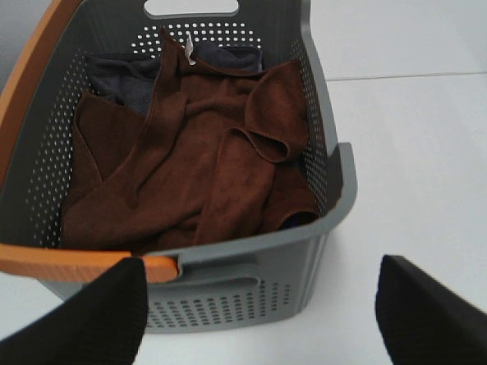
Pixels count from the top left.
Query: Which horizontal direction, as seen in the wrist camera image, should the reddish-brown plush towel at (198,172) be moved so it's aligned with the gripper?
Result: Right.
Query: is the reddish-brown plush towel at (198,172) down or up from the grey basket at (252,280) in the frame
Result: Up.
